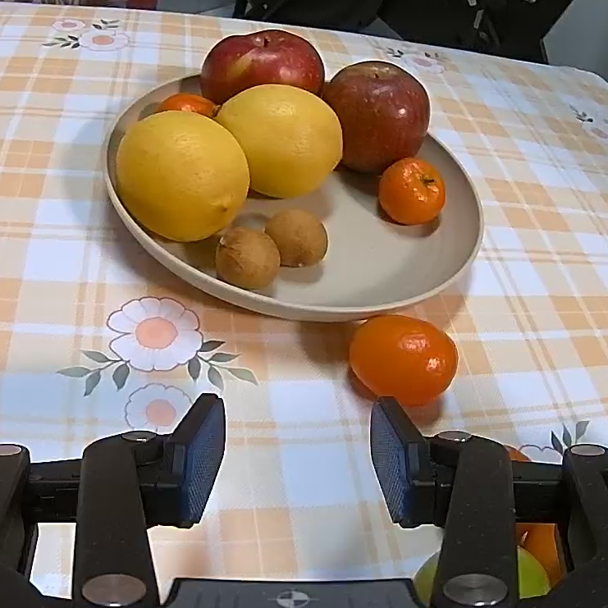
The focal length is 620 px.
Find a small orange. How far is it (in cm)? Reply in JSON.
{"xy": [404, 358], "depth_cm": 23.1}
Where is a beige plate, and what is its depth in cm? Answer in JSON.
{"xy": [377, 266], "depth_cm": 30.2}
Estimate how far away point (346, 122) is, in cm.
32.0
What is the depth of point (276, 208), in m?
0.32
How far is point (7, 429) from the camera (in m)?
0.20
